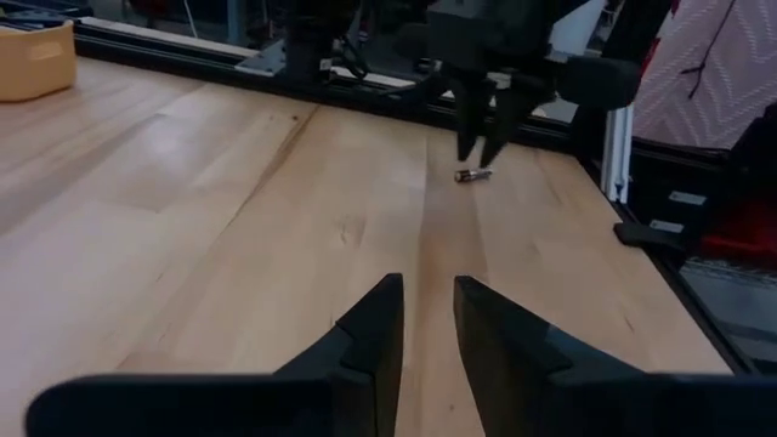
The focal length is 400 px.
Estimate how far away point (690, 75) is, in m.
1.055
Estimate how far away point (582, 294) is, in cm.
27.6
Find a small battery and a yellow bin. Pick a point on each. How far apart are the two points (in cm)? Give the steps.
Small battery: pixel (465, 175), depth ≈ 38.4 cm
Yellow bin: pixel (39, 50), depth ≈ 35.7 cm
Gap in the image plane ≈ 40.9 cm
Depth gap = 38.4 - 35.7 = 2.7 cm
Total distance = √(gap in the image plane² + depth gap²) = √(40.9² + 2.7²) = 41.0 cm
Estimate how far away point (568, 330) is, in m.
0.245
